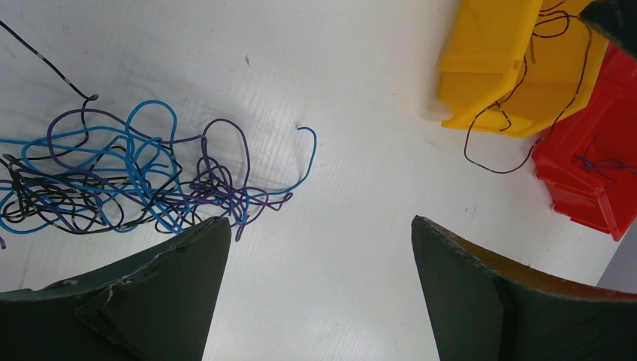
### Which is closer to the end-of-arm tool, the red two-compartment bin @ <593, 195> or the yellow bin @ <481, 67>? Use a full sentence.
If you compare the red two-compartment bin @ <593, 195> and the yellow bin @ <481, 67>, the one nearest the gripper jaws is the yellow bin.

